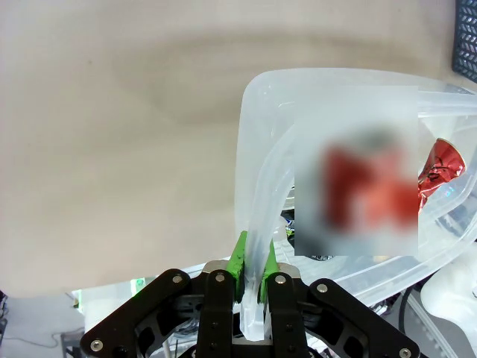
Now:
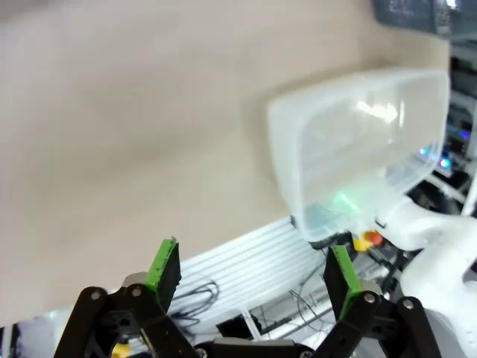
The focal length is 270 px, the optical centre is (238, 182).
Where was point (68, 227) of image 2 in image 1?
[167, 199]
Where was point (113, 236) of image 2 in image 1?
[209, 215]
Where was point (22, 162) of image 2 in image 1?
[141, 121]
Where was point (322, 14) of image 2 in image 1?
[422, 57]
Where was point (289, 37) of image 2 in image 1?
[399, 70]
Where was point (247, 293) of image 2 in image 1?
hidden
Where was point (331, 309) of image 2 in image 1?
hidden
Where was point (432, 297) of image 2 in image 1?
[446, 307]
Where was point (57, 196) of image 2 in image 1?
[168, 165]
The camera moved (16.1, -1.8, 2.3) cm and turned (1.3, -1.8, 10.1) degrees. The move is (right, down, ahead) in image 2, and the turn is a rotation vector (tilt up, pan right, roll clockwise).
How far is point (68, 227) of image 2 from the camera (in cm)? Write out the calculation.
Same point in image 1: (167, 199)
Lens distortion: too large to triangulate
Depth by eye ≈ 32.1 cm
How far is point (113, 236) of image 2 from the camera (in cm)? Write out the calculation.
Same point in image 1: (209, 215)
Lens distortion: too large to triangulate
Depth by eye ≈ 35.8 cm
